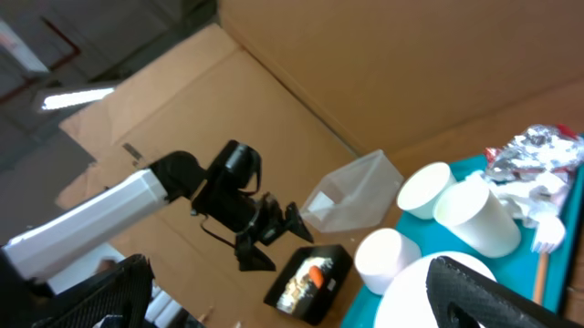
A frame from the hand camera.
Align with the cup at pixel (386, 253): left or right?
right
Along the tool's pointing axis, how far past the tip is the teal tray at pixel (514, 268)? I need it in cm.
19.8 centimetres
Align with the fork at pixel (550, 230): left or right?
right
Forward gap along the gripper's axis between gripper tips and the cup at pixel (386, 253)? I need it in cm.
31.2 centimetres
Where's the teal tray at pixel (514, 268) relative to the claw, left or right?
right
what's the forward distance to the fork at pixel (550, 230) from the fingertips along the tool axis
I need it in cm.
20.3 centimetres
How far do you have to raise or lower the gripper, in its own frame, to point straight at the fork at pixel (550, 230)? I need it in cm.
down: 13.9 centimetres
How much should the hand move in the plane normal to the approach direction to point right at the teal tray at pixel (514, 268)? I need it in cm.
right: 26.9 centimetres; down: 19.1 centimetres
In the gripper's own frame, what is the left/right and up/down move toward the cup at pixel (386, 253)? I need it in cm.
right: 15.8 centimetres; down: 26.9 centimetres
